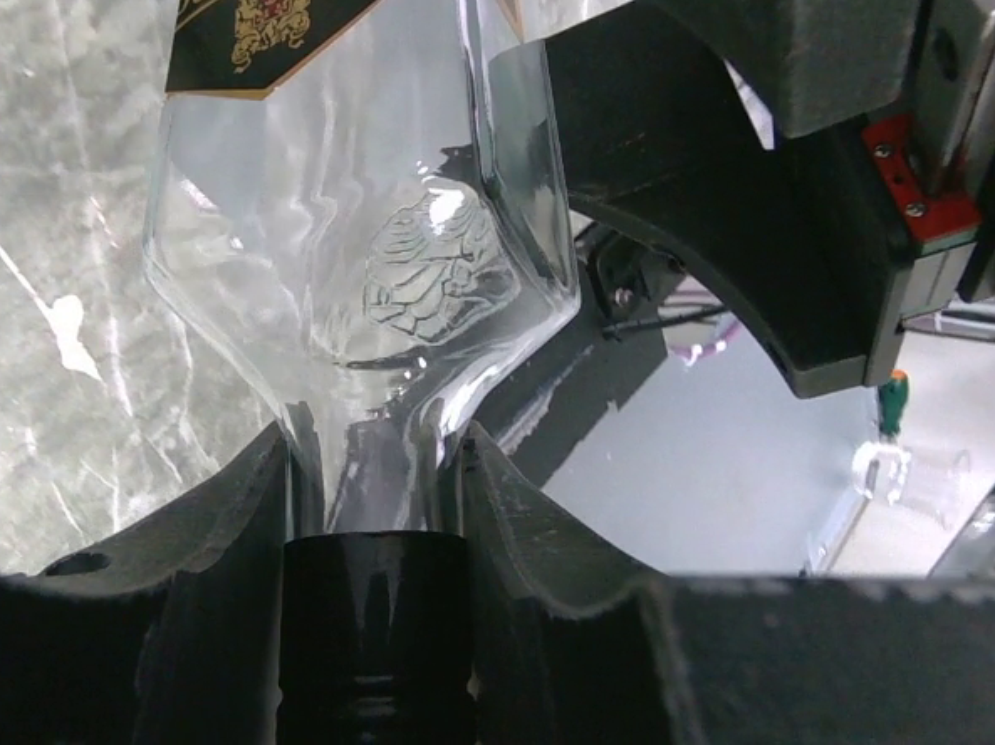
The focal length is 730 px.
[request] fingertips to the bottle located at (361, 254) under 100 millimetres? (Y/N)
[reply] Y
